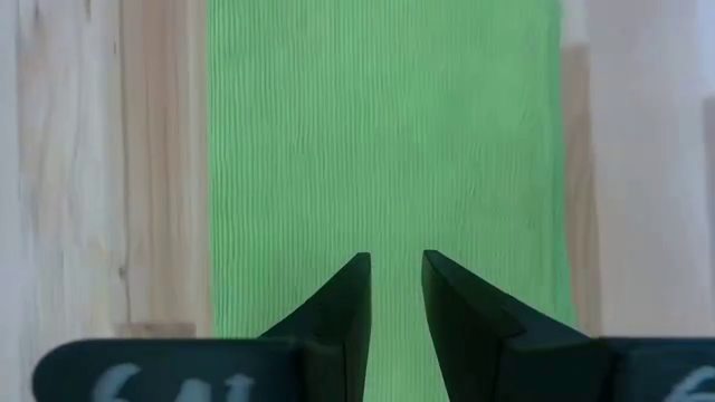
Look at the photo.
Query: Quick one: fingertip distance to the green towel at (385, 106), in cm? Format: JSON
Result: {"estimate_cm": 8.4}
